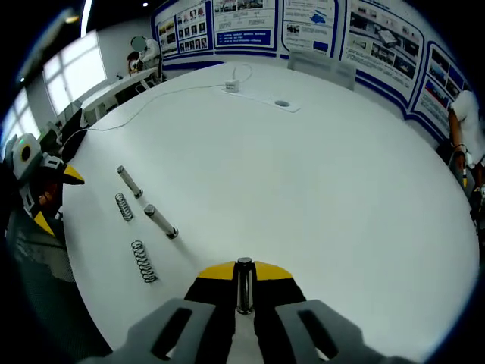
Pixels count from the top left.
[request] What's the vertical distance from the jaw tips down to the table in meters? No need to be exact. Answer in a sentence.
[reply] The tool tip's height over the table is 0.04 meters.
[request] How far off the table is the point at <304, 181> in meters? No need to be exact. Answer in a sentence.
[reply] Measured up from the table, the point at <304, 181> is at 0.00 meters.
